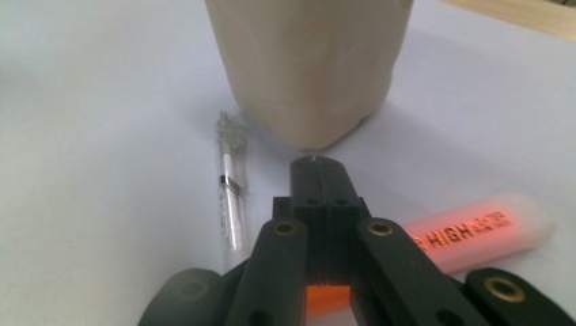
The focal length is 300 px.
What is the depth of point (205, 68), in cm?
23.2
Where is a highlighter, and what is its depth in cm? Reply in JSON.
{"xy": [500, 224], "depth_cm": 12.5}
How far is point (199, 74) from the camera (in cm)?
22.8
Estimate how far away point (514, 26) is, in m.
0.235
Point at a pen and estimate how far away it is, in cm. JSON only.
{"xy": [228, 129], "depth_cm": 18.0}
